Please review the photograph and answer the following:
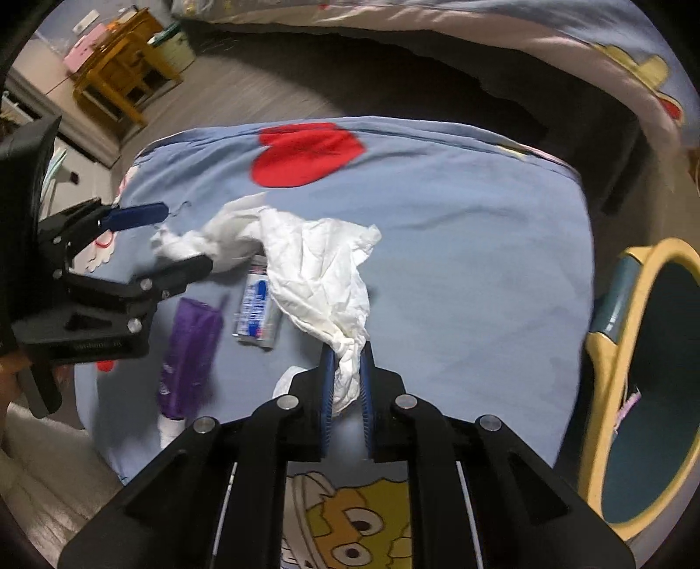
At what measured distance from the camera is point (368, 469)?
0.444 ft

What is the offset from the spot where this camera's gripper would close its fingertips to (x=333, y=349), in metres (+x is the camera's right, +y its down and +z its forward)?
(-0.007, -0.011, -0.021)

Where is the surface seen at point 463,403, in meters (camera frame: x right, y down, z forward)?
(0.066, 0.066, 0.131)

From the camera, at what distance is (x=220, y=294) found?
7.22 inches

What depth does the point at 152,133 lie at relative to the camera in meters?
0.694

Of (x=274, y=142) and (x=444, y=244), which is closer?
(x=444, y=244)

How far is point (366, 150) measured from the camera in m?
0.176

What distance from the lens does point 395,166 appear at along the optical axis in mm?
170

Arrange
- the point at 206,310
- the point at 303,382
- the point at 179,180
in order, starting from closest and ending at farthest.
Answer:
1. the point at 303,382
2. the point at 206,310
3. the point at 179,180

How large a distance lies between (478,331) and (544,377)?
0.054 m

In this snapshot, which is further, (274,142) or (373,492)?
(274,142)

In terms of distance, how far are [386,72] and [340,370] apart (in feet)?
2.249

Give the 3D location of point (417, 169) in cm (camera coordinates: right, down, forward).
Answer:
(4.8, -8.0, 16.6)

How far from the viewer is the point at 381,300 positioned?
0.155 meters

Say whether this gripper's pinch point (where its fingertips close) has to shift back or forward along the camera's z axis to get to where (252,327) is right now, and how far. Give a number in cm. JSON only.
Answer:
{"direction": "forward", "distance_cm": 3.2}

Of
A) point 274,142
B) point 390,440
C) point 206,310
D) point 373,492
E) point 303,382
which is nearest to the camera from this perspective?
point 390,440

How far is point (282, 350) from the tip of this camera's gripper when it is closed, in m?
0.054

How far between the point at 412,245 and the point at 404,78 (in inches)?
22.59

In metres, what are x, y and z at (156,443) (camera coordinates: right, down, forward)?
(-0.171, 0.141, 0.167)

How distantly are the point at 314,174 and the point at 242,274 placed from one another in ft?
0.291

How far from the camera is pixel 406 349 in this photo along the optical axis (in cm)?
14.6

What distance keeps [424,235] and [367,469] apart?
148mm

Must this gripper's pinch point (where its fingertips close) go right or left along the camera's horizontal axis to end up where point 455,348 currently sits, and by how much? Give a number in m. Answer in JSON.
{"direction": "right", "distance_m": 0.060}

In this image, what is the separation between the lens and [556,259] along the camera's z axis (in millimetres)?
132

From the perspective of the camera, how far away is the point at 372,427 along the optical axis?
0.232ft

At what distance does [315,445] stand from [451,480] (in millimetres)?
37

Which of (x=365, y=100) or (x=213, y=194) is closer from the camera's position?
(x=213, y=194)
